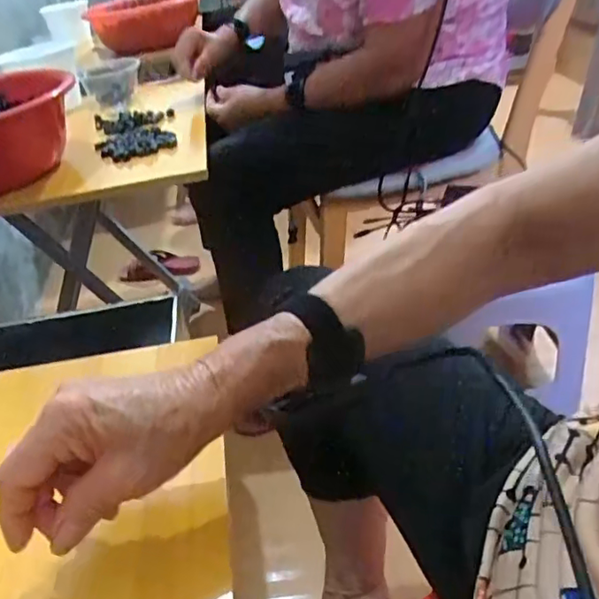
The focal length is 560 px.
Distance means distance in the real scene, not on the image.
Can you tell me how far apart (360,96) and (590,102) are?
1.627 metres

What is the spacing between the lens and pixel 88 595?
27.8 cm

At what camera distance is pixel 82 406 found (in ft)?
0.856

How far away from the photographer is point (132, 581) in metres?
0.284

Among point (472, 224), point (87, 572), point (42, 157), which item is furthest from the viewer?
point (42, 157)

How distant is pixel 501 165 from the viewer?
1101mm

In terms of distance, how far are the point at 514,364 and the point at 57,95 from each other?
97.6cm

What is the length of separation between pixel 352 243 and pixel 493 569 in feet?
2.676

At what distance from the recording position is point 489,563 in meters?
0.335

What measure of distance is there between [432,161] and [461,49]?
6.79 inches

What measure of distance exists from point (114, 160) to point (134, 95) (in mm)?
362

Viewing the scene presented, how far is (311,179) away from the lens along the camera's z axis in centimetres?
105.2

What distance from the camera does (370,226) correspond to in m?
1.073

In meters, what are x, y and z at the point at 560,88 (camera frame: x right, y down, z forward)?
(0.885, -0.712, 2.184)

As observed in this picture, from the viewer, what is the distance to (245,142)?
97.3 centimetres

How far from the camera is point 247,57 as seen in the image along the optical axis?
3.800 feet

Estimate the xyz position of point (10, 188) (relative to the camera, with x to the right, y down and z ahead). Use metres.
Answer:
(-0.452, -0.170, 0.846)

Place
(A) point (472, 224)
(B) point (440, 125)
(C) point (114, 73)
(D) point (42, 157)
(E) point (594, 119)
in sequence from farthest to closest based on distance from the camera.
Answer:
1. (E) point (594, 119)
2. (C) point (114, 73)
3. (B) point (440, 125)
4. (D) point (42, 157)
5. (A) point (472, 224)

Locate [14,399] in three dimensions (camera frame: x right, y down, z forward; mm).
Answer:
(-235, 82, 425)

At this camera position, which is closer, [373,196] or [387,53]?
[387,53]

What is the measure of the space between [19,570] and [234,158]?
79.9 centimetres
